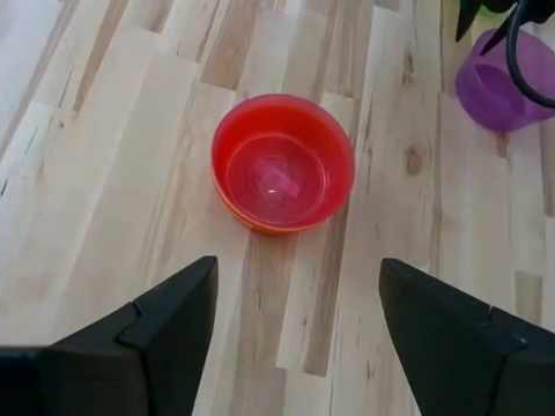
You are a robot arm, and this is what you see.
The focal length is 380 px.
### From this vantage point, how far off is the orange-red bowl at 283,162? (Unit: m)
It's roughly 0.355 m from the lens.

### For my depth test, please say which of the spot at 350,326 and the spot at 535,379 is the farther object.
Probably the spot at 350,326.

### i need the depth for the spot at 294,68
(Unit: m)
0.402 m, roughly.

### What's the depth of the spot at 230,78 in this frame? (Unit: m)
Its depth is about 0.383 m.

